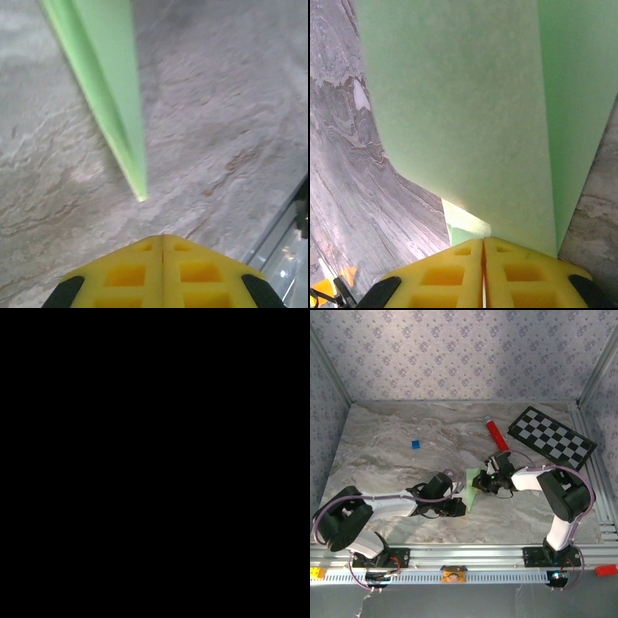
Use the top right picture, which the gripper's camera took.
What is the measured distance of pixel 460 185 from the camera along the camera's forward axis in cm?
9.5

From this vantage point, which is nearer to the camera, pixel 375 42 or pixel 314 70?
pixel 375 42

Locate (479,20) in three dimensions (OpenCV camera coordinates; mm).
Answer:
(4, -36, 67)

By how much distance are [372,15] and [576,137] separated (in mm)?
102

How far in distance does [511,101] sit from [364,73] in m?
0.10

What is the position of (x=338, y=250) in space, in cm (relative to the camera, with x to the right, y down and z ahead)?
(-18.3, 14.2, 37.9)

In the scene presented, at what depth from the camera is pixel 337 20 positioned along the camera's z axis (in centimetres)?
14.3

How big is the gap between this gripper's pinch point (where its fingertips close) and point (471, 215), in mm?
13

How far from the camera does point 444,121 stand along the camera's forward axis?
0.09m

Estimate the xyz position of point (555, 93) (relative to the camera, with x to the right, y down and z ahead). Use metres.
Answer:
(0.021, -0.014, 0.057)

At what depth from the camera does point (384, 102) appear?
0.405 feet

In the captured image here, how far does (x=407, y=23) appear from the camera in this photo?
92 millimetres

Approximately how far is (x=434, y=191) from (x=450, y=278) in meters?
0.04

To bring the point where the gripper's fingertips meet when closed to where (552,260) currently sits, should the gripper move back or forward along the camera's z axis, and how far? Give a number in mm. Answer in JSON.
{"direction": "back", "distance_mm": 23}

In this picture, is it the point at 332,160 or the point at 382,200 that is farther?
the point at 332,160

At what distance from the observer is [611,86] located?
0.156 ft

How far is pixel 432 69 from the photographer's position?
0.287 ft

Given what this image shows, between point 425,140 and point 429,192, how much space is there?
27 mm

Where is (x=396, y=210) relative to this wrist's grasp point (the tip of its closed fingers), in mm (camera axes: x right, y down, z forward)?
(-49, -1, 63)

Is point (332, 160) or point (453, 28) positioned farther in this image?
point (332, 160)

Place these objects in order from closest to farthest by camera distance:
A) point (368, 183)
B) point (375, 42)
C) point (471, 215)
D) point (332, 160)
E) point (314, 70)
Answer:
point (471, 215), point (375, 42), point (368, 183), point (314, 70), point (332, 160)

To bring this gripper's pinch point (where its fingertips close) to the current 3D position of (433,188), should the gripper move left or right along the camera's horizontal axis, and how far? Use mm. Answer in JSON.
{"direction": "left", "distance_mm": 21}

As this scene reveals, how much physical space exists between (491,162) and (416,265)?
37mm

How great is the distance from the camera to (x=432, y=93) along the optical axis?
0.301 feet

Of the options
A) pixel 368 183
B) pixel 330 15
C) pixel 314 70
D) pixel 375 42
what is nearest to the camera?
pixel 375 42

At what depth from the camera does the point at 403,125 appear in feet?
0.38

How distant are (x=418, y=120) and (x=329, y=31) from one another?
10.2 centimetres
